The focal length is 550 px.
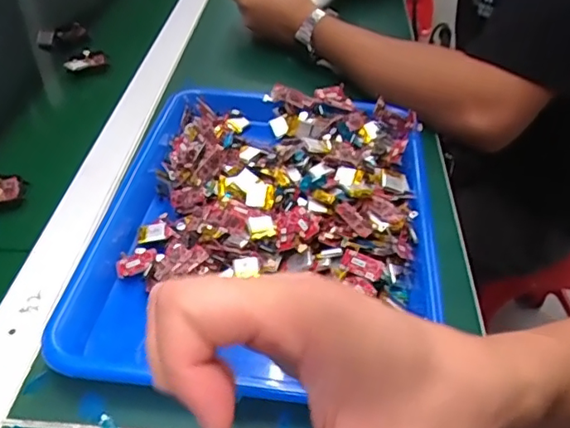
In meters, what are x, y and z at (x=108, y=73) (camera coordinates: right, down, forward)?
(-0.210, -0.167, 0.655)

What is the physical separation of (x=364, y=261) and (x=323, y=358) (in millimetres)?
226

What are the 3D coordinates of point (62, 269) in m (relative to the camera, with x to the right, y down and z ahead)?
(-0.165, 0.041, 0.412)

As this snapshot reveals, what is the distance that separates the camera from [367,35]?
58.9 cm

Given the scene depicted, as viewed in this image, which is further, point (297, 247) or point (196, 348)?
point (297, 247)

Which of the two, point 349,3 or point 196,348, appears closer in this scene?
point 196,348

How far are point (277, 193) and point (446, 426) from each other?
0.284m

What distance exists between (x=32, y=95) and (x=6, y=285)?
103.4 cm

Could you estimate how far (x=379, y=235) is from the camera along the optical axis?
40.5 centimetres

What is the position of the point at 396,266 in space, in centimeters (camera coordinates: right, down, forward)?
(8.0, 3.8, 39.5)

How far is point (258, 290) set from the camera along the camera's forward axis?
0.558 ft

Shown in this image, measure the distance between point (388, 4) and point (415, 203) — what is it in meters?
0.498

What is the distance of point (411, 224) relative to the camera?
40.8 centimetres

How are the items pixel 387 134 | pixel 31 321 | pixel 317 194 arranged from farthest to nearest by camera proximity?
1. pixel 387 134
2. pixel 317 194
3. pixel 31 321

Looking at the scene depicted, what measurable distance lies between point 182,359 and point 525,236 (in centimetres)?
71.0

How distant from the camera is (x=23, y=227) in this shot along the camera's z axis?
451mm

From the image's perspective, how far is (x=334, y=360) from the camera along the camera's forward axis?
0.169m

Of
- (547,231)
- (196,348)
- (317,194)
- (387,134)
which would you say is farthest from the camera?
(547,231)

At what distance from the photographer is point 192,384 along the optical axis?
16.4 cm

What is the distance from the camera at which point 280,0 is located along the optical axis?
2.104 feet

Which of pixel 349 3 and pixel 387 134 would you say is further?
pixel 349 3

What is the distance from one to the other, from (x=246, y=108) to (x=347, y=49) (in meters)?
0.150

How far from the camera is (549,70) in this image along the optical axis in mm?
569
